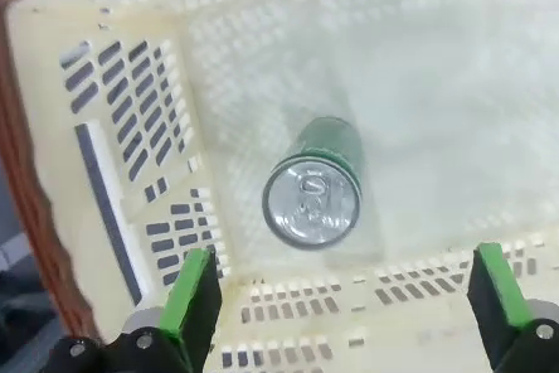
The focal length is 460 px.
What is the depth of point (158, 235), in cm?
26.9
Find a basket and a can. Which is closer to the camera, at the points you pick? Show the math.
Basket: at (501, 4), depth ≈ 31.8 cm
Can: at (311, 193), depth ≈ 23.0 cm
Comparison: 23.0 < 31.8
Closer: can
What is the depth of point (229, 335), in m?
0.306
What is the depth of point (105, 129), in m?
0.234
